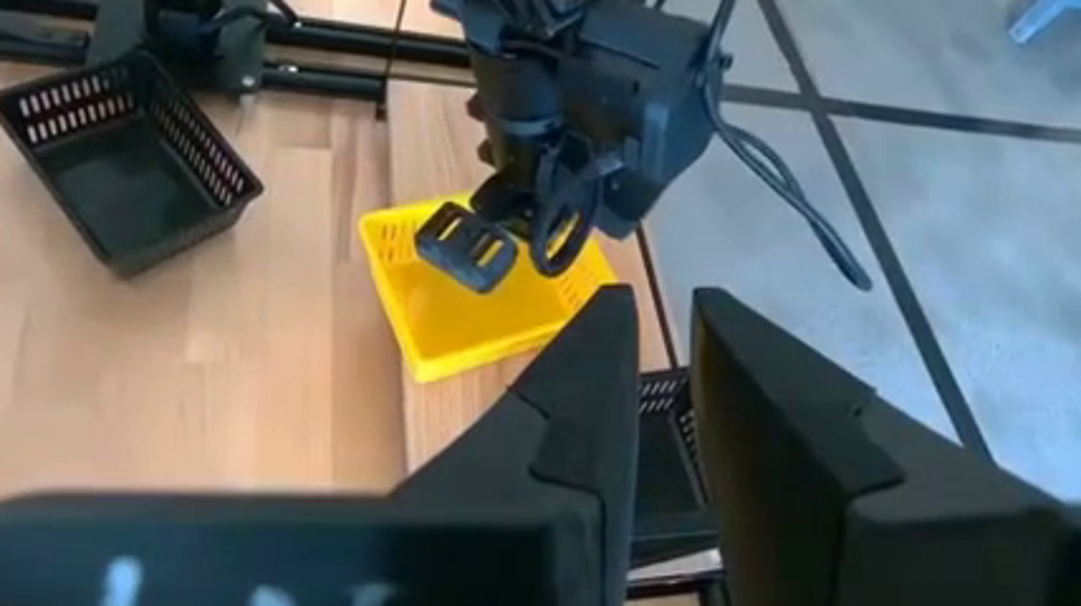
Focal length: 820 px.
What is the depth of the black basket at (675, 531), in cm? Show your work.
Physical size ≈ 11.9 cm
Opposite edges: (674, 369), (674, 556)
Size in pixels = 556 - 369 = 187 px
Distance from the camera = focal length * physical size / size in pixels = 820 * 11.9 / 187 = 52.2 cm
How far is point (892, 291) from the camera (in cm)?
205.4
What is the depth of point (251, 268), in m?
0.595
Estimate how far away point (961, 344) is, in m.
2.020
